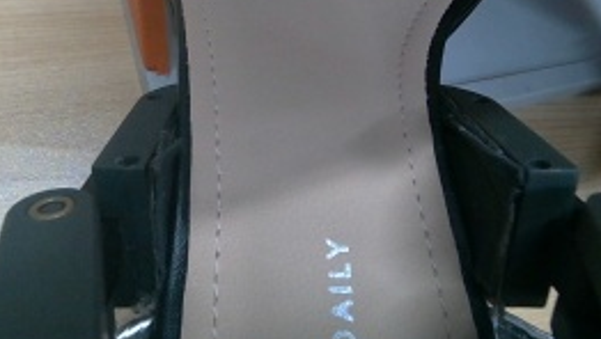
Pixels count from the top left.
Is pixel <138, 83> nearer than 30 centimeters to the camera or not? yes
Need to know if pixel <102, 79> is further from the camera than pixel <586, 90>. no
Farther one, pixel <63, 17> or pixel <586, 184>? Reply in plain English. Pixel <586, 184> is the farther one.
what depth is pixel <464, 53> at
Reply in plain English. Somewhere near 18.5 centimeters.
